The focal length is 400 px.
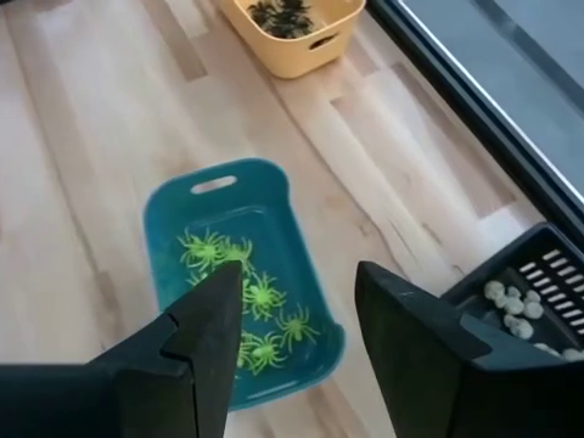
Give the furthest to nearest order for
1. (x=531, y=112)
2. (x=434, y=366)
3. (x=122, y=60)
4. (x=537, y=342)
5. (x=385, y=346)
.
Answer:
(x=531, y=112) → (x=122, y=60) → (x=537, y=342) → (x=385, y=346) → (x=434, y=366)

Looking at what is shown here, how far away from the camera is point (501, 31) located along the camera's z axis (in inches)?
60.30

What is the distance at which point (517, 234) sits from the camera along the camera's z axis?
330 millimetres

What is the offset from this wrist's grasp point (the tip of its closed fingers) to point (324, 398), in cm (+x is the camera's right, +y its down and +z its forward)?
(1.8, 10.7, 16.8)

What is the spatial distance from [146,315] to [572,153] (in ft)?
4.841

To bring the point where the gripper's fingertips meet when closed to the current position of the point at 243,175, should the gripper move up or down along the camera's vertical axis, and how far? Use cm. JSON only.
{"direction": "up", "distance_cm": 5.0}

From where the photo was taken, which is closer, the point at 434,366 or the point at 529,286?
the point at 434,366

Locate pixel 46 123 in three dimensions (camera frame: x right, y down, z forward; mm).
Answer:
(-231, -90, 359)

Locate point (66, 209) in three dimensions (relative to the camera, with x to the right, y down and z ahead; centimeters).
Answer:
(-19.2, -0.8, 32.6)

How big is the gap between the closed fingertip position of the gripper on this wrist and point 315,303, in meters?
0.175

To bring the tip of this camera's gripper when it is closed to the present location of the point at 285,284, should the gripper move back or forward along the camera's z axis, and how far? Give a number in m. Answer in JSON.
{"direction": "forward", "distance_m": 0.190}

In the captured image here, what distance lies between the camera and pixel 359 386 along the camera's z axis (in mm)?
282

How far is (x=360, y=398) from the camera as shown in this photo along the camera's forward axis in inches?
10.98

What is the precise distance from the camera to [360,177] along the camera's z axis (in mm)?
346

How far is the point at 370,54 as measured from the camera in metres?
0.400

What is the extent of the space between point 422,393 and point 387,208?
27.0cm

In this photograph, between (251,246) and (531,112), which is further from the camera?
(531,112)

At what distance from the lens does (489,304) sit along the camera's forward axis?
30.2cm

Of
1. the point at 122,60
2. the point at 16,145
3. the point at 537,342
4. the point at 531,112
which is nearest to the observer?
the point at 537,342

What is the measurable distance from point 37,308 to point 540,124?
1.537 metres

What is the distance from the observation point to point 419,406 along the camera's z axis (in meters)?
0.076

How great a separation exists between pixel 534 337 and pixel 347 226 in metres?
0.155

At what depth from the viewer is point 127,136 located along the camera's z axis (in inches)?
14.01

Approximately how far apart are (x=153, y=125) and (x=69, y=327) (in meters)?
0.187

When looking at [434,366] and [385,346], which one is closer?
[434,366]

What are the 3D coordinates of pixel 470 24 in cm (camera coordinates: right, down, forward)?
(67.9, -74.1, 154.0)

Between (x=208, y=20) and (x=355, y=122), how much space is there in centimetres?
19.6
